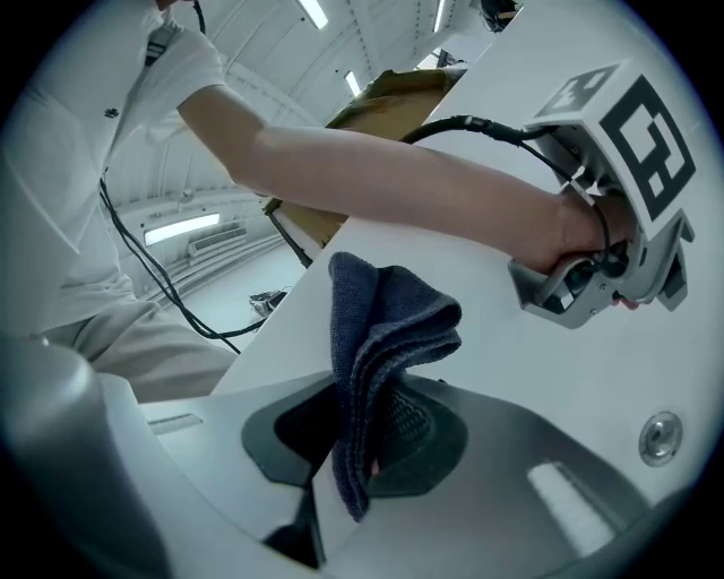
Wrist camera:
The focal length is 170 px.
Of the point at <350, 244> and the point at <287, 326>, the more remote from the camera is the point at <350, 244>.
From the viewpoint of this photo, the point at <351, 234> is 0.159 meters away.
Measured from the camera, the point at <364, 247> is 0.156 meters away.
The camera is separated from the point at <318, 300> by 0.132 meters.
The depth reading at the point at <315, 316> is 0.126 meters.
